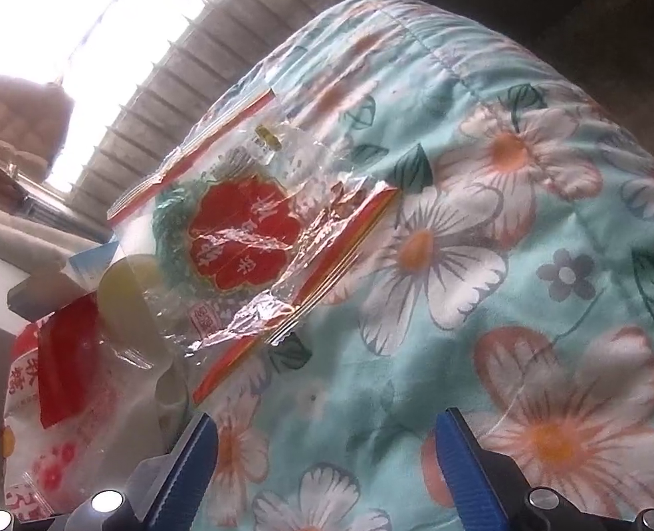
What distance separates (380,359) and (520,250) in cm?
6.6

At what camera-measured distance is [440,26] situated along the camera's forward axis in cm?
24.1

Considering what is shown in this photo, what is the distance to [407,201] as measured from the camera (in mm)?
174

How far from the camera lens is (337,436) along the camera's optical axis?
14.8cm

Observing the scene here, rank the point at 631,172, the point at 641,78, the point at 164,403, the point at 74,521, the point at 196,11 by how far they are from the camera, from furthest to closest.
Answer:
the point at 196,11 → the point at 641,78 → the point at 164,403 → the point at 631,172 → the point at 74,521

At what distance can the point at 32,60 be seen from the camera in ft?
4.99

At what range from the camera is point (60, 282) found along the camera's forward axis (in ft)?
0.84

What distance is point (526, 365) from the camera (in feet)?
0.37

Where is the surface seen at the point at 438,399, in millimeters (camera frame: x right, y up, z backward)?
(37, -44, -128)

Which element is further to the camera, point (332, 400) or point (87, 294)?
point (87, 294)

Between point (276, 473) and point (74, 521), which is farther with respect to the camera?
point (276, 473)

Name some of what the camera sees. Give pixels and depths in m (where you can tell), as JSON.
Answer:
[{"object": "red flower label", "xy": [245, 240]}, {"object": "quilt", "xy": [551, 347], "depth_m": 0.109}]

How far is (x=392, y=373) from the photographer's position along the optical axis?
145 mm

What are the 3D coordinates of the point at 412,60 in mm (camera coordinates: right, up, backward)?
(50, 126, -223)

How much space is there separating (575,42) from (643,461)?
1.13m

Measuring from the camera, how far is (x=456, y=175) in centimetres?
16.0

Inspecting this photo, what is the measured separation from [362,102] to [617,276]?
17.7 cm

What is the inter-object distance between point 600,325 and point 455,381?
51 mm
